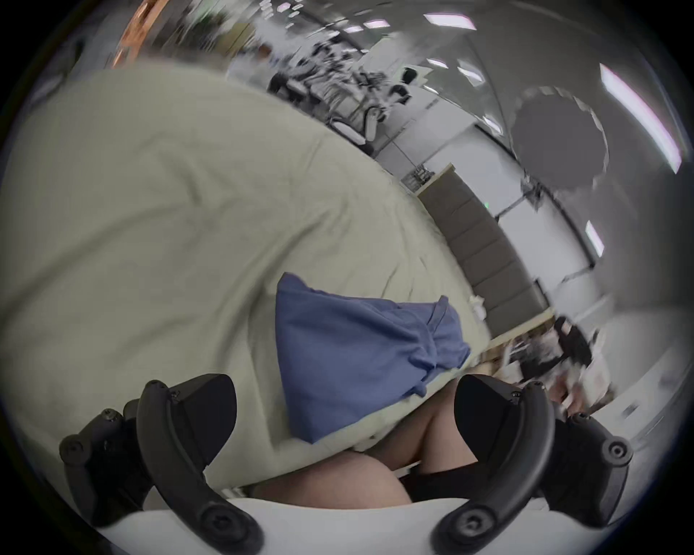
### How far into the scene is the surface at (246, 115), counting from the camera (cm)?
Approximately 33.9 centimetres.

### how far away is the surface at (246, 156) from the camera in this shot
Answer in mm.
Approximately 263 millimetres.

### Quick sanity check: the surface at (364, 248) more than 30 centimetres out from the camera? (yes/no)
Yes.

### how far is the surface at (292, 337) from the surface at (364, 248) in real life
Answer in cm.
Approximately 23.4 centimetres.

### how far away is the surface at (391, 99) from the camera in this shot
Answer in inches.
Approximately 71.6 inches.

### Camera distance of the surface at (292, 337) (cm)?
Approximately 16.4 centimetres.

